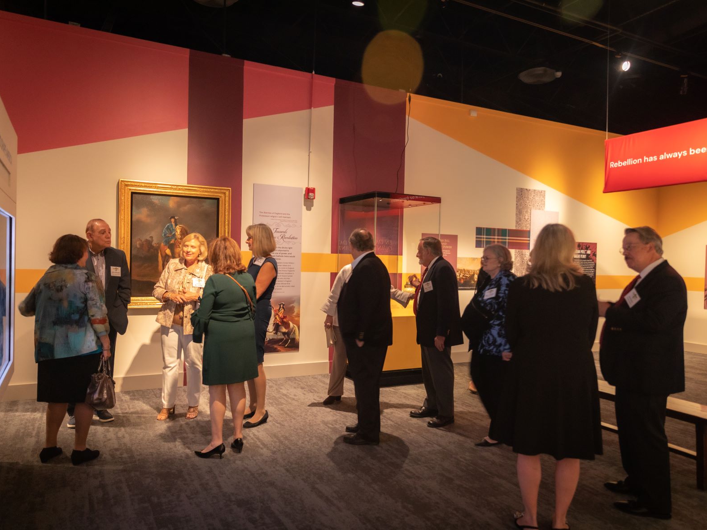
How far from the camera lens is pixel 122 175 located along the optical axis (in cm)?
516

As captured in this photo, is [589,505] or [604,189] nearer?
[589,505]

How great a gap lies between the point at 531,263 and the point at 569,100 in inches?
355

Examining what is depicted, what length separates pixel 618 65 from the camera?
717cm

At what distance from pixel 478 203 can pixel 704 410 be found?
456 centimetres

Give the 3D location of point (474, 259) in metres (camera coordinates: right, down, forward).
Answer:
(1.76, -0.08, 7.39)

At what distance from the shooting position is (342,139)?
6373 millimetres

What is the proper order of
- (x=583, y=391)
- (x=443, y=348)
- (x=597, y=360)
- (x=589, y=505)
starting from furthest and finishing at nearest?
(x=597, y=360) → (x=443, y=348) → (x=589, y=505) → (x=583, y=391)

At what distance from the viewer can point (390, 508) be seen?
2744mm

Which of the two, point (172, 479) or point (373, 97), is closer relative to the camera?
point (172, 479)

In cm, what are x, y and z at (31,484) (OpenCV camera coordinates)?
(-187, 127, 297)

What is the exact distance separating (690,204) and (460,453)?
7513 millimetres

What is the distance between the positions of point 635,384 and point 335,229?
4.17m

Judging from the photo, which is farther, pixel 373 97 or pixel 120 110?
pixel 373 97

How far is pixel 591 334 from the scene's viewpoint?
244 centimetres

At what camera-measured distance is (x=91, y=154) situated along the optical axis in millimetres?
5018

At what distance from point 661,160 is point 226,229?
5203 mm

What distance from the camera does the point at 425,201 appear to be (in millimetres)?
6266

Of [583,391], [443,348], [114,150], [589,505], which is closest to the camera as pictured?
[583,391]

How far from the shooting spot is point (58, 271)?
308cm

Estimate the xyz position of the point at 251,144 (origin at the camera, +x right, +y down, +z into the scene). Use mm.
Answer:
(-1156, -1377, 5804)

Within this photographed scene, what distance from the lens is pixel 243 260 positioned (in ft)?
18.8

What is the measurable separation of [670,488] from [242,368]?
102 inches
